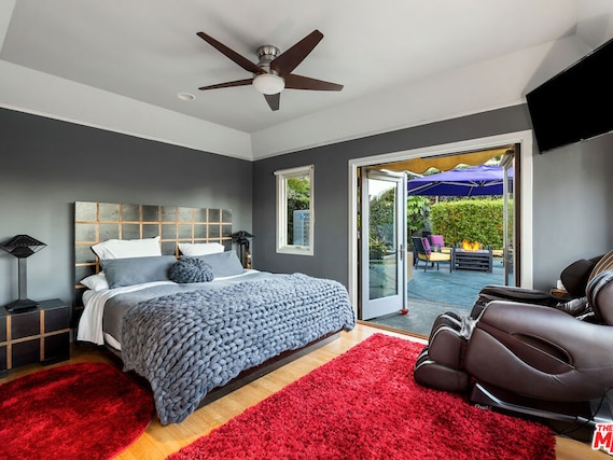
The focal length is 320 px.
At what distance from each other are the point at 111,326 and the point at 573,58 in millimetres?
4415

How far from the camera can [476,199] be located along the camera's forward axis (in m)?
9.68

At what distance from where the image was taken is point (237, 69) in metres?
3.09

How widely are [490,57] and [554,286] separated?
7.04 feet

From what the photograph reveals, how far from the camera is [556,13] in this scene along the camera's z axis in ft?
7.66

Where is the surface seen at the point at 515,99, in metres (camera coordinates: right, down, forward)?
(1.92, -1.20, 2.97)

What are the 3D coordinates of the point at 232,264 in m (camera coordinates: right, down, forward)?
(-0.96, 0.44, 4.03)

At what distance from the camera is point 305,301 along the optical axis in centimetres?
287

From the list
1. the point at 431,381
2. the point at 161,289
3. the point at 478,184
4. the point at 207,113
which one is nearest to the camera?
the point at 431,381

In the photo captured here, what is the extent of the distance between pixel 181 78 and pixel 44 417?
3.04m

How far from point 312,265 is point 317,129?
192 centimetres

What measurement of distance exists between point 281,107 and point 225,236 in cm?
211

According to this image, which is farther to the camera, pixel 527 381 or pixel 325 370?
pixel 325 370

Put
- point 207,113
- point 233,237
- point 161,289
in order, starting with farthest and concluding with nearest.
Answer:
point 233,237
point 207,113
point 161,289

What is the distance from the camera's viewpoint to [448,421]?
78.0 inches

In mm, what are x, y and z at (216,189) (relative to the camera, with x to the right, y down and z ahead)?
(-1405, -633, 4858)

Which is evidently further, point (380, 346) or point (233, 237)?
point (233, 237)

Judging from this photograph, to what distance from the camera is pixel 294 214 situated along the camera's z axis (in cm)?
506

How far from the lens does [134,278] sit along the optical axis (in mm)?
3197

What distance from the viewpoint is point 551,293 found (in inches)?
109

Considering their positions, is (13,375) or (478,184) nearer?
(13,375)

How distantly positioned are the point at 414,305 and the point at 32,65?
217 inches

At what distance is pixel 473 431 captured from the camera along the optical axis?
1885mm
